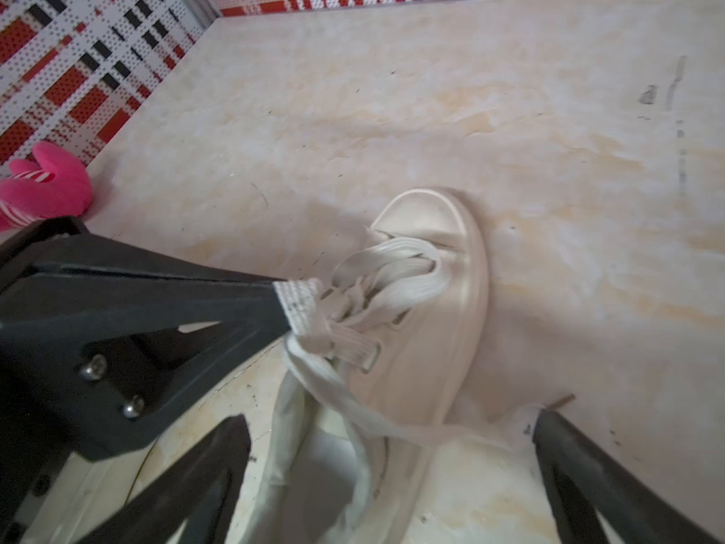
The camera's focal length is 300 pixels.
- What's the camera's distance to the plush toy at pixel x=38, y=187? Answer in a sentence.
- Its depth is about 41.7 centimetres.
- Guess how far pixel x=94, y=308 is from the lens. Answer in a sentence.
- That's 9.7 centimetres.
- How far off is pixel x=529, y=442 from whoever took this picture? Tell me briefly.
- 17.9 centimetres from the camera.
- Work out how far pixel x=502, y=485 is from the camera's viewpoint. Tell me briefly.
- Around 17.6 centimetres.
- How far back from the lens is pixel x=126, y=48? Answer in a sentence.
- That's 59.8 centimetres.
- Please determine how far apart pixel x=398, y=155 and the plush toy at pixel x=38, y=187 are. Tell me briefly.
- About 45.5 centimetres.
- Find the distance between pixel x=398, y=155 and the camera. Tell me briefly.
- 31.3 centimetres, roughly.
